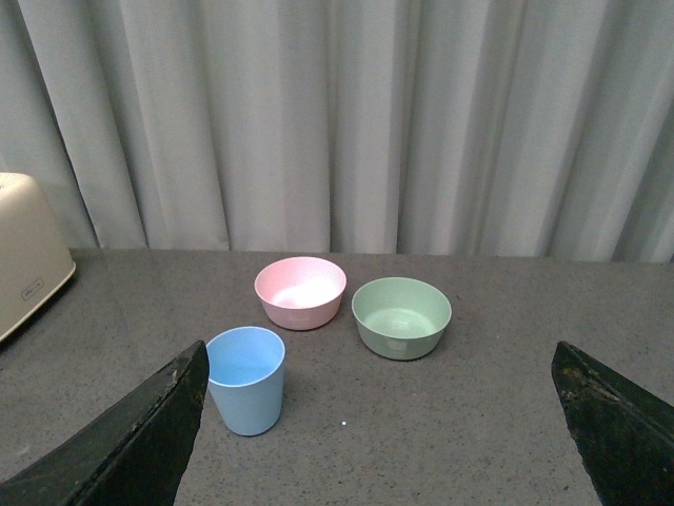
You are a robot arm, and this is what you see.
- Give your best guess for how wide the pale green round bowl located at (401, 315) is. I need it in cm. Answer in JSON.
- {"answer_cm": 11.4}
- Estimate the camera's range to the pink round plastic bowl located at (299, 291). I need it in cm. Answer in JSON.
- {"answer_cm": 60.1}
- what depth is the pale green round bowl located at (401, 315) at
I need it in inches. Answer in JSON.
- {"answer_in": 21.7}
